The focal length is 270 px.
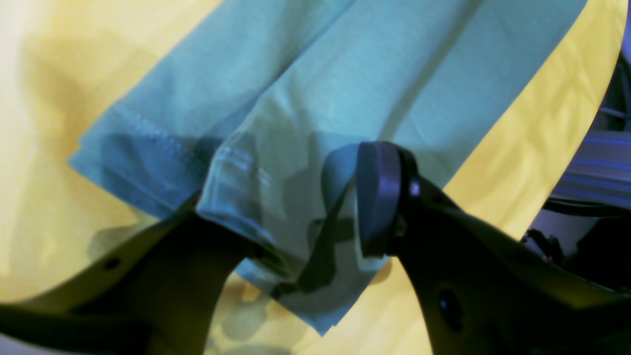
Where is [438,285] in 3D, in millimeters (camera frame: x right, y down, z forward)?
(34, 31, 78)

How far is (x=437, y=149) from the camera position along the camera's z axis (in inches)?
6.50

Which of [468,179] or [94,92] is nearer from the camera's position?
[94,92]

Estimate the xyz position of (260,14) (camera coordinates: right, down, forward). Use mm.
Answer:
(-26, -71, 114)

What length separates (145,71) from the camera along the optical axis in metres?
0.10

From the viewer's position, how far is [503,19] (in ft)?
0.55

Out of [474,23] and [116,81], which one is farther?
[474,23]

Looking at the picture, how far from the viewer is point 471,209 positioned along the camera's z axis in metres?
0.19

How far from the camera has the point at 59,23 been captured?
90 millimetres

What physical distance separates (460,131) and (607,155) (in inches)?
9.66

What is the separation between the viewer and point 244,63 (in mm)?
116

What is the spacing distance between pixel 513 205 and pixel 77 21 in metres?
0.27

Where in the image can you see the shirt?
[256,177]

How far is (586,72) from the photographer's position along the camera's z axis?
0.693 ft

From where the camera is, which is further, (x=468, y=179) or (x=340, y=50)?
(x=468, y=179)

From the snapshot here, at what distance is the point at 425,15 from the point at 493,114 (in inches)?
3.22

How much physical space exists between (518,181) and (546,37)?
10.2 cm

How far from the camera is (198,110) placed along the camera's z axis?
0.368 feet
